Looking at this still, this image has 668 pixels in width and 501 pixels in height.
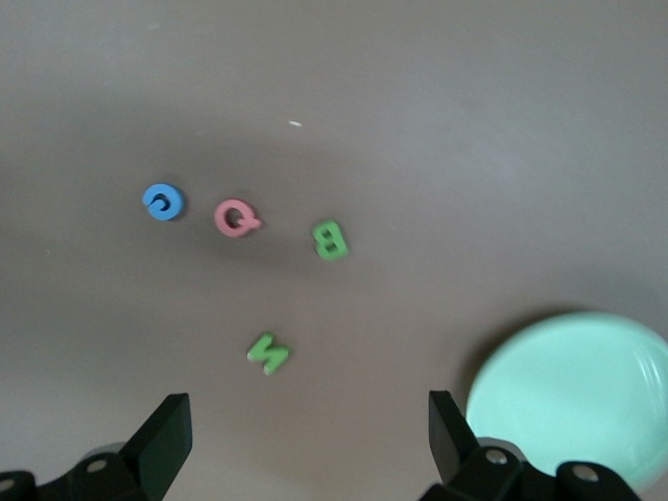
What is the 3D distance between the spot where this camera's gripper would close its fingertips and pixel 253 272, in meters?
0.220

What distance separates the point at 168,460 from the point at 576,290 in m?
0.361

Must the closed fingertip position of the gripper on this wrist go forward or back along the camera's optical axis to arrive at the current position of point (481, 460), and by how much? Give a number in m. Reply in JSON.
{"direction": "back", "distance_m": 0.062}

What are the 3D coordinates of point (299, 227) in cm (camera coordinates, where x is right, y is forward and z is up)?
(-3.3, 35.7, 2.2)

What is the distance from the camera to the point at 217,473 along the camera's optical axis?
0.428 meters

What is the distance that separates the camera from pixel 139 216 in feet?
1.179

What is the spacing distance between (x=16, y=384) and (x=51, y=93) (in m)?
0.292

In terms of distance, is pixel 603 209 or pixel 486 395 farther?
pixel 486 395

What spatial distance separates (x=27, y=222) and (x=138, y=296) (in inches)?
4.63

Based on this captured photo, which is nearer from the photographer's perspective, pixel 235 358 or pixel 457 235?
pixel 457 235

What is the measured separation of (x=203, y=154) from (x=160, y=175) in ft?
0.141

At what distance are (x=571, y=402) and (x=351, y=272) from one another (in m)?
0.250

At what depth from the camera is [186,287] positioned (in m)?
0.375

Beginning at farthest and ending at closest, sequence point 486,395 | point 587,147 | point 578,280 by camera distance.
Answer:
point 486,395, point 578,280, point 587,147

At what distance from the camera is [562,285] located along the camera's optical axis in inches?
14.28

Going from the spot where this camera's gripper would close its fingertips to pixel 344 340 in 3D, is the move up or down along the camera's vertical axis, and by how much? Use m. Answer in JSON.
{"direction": "down", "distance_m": 0.024}

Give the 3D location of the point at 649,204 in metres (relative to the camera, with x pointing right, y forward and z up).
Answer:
(0.267, 0.341, 0.041)

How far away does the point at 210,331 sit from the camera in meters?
0.386

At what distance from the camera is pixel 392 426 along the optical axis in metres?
0.406

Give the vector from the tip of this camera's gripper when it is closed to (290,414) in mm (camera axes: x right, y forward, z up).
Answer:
(-35, 243, -105)

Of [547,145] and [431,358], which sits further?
[431,358]

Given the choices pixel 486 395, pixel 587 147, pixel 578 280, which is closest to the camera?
pixel 587 147

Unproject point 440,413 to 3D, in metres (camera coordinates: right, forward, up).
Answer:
(0.033, 0.128, -0.051)

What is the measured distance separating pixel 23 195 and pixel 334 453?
38.4 centimetres

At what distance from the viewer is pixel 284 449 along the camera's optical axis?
0.417 metres

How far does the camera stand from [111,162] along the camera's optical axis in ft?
1.141

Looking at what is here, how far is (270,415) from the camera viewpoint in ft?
1.337
